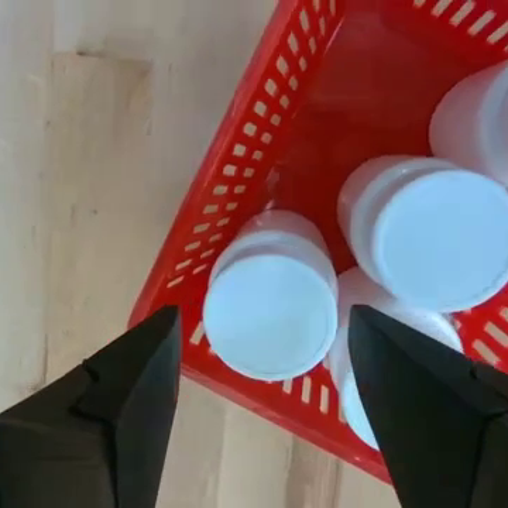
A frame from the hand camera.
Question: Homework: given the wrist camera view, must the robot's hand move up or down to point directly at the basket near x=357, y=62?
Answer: Up

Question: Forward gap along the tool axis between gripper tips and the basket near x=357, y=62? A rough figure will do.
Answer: 9 cm

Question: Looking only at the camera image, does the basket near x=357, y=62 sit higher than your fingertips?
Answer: Yes

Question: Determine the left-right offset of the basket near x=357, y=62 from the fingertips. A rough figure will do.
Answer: Right 4 cm

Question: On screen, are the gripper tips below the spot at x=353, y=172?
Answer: Yes

